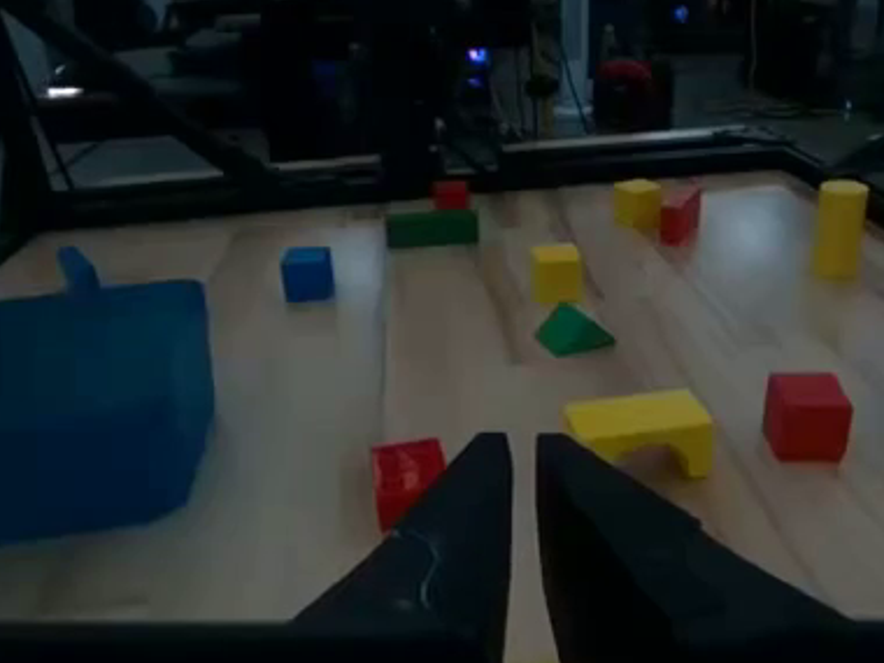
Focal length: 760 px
In the gripper's own coordinates, how far up or down is the red block near (408, 473) from its approach axis in centimetres? Just the number. Count down as positive.
=> 11.2
Quick one: lateral offset from the jaws to the red block near (408, 473) in centimetres? Just the number. Use signs: + is left.
=> 3.0
How far must the end effector move forward until its tips are level with the red block near (408, 473) in centimetres? Just the number.
=> 18.3
